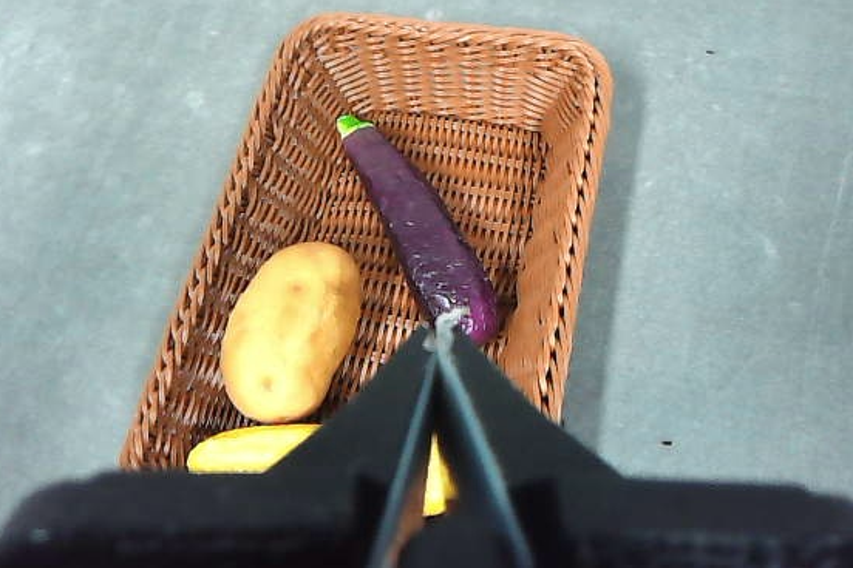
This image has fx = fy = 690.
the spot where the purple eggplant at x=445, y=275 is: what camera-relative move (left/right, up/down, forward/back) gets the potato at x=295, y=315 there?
Right by 7 cm / up by 2 cm / forward by 2 cm.
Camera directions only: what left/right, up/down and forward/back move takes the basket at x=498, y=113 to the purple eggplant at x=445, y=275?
Left by 3 cm / down by 9 cm / back by 7 cm.
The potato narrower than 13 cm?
Yes.
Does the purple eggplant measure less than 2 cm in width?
No.
